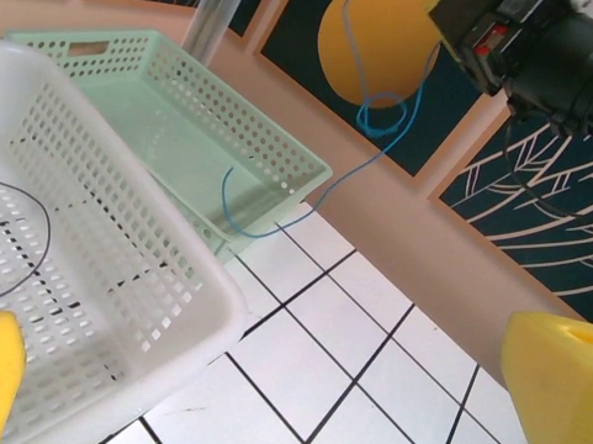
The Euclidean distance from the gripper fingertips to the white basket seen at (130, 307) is 32.3cm.
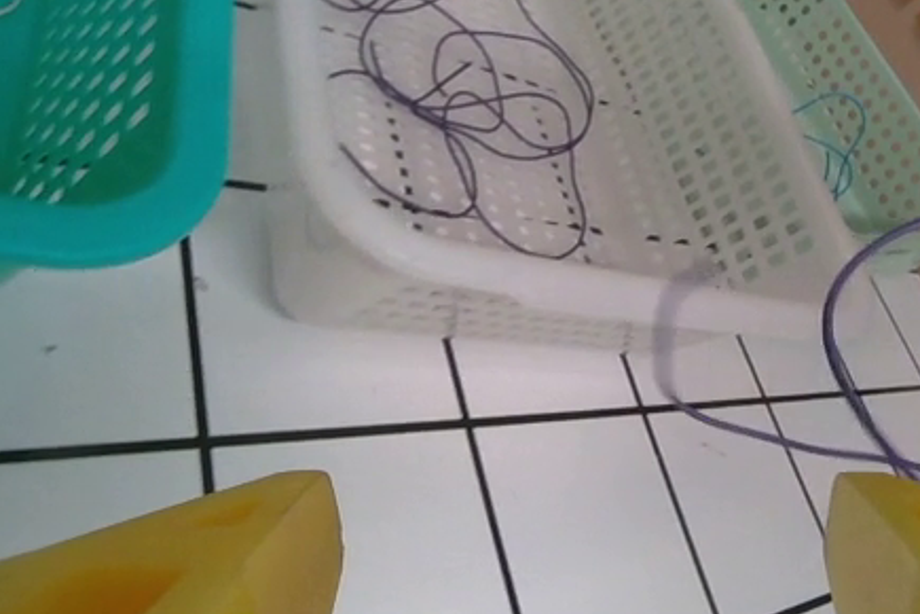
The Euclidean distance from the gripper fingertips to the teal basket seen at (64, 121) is 21.3cm.
